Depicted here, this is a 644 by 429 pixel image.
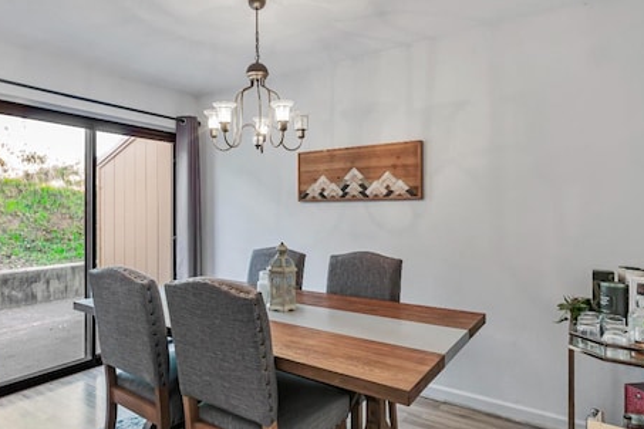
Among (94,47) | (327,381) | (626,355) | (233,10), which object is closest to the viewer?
(327,381)

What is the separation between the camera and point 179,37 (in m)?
2.85

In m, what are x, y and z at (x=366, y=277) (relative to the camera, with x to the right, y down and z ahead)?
(0.26, 0.39, 2.65)

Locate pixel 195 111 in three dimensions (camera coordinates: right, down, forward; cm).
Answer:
(-132, -107, 427)

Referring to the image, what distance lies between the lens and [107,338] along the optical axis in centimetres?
191

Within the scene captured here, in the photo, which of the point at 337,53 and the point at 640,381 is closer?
the point at 640,381

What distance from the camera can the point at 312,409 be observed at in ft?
5.54

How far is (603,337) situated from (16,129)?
390cm

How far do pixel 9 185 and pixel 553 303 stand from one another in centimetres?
385

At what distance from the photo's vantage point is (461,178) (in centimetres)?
299

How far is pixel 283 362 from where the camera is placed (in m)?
1.51

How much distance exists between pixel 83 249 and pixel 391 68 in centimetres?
289

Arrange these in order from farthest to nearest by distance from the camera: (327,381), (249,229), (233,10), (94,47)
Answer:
(249,229) > (94,47) > (233,10) > (327,381)

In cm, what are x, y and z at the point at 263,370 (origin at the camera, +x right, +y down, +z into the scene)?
(-21, 54, 143)

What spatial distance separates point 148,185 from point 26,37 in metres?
1.65

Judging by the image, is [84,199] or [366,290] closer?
[366,290]

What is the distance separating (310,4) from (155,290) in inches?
72.0

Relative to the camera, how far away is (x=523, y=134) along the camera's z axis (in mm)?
2798

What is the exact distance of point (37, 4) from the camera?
2.32m

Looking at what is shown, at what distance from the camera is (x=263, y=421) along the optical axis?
1452mm

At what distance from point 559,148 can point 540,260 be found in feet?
2.25

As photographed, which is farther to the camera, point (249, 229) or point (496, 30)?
point (249, 229)

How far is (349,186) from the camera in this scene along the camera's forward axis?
337 centimetres
